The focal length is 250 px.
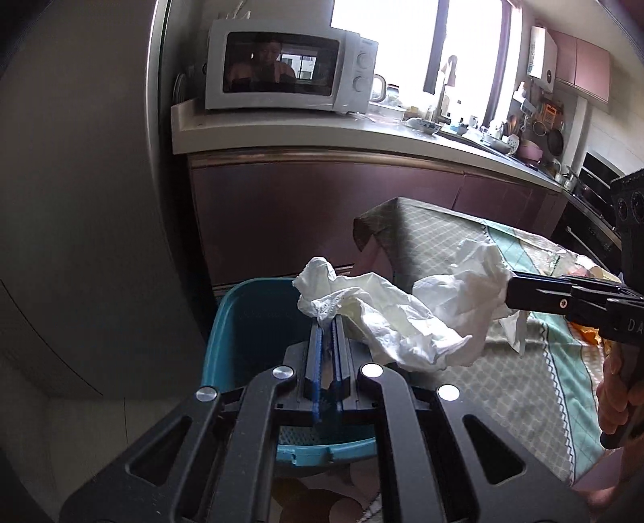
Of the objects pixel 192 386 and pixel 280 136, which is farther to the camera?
pixel 192 386

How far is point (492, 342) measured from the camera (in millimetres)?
182

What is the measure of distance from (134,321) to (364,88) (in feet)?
2.691

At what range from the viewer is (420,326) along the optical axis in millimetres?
104

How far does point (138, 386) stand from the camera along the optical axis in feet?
1.766

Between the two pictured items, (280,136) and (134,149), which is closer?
(134,149)

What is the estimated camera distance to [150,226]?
0.315 meters

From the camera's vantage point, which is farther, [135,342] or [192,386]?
[192,386]

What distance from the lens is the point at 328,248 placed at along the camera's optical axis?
0.620 meters

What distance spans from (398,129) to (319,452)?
2.220 feet

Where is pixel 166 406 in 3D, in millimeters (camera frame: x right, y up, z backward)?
(-553, -509, -621)

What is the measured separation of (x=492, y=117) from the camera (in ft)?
4.385

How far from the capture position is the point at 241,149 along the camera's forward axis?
1.286ft

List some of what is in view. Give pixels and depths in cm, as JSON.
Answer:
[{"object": "crumpled white tissue", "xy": [386, 317], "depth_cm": 11.1}, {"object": "bin", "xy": [257, 329], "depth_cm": 30.9}, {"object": "white microwave", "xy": [290, 68], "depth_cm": 46.7}, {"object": "table", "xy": [523, 362], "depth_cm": 16.7}]

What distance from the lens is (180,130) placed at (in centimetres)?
31.7

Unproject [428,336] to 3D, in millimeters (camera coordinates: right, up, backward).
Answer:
(46, -34, -100)

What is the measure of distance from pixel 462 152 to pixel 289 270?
58.0 cm

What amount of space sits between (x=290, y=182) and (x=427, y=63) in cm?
125.7
